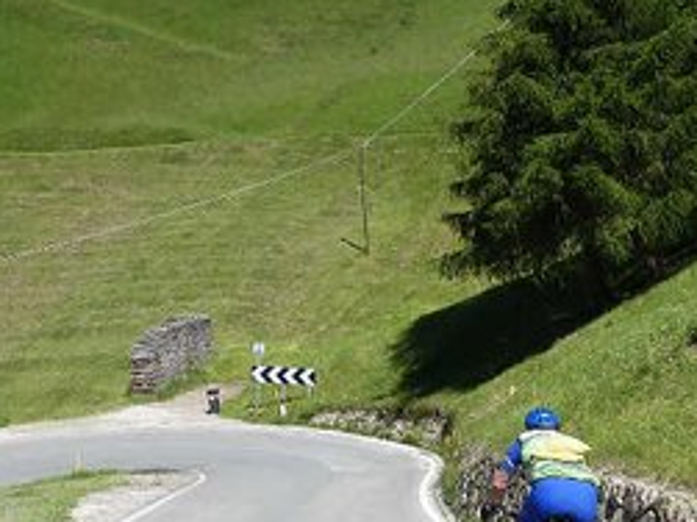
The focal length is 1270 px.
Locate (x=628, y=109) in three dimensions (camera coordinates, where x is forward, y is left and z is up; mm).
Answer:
(32054, -6505, 3598)

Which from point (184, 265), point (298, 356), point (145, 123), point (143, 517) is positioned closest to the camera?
point (143, 517)

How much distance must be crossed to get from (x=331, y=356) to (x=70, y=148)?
1310 inches

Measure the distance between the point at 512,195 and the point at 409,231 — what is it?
79.0ft

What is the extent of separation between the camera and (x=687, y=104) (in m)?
32.4

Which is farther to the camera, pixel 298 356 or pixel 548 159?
pixel 298 356

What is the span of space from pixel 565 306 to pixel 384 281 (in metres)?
15.1

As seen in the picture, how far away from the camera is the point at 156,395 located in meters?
45.6

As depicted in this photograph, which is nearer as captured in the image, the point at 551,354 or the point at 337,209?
the point at 551,354

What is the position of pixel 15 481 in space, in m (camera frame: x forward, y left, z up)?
(30.16, 8.08, -5.41)

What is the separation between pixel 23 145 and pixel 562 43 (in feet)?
151

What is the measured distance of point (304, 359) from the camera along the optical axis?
147ft

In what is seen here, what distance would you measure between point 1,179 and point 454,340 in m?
36.3

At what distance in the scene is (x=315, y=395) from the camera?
4146 centimetres

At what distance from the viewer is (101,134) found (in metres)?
74.1

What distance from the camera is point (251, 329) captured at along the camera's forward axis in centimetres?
5084

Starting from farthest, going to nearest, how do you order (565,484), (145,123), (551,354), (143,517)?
(145,123), (551,354), (143,517), (565,484)

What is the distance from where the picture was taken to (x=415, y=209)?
58290 millimetres

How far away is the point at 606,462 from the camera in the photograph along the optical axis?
14.9m

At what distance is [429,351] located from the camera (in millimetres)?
40219

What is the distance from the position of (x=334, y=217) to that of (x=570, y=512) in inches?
1990

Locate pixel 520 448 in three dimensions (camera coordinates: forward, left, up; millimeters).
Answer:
(10150, -1278, -1437)

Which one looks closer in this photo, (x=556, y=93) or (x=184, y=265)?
(x=556, y=93)
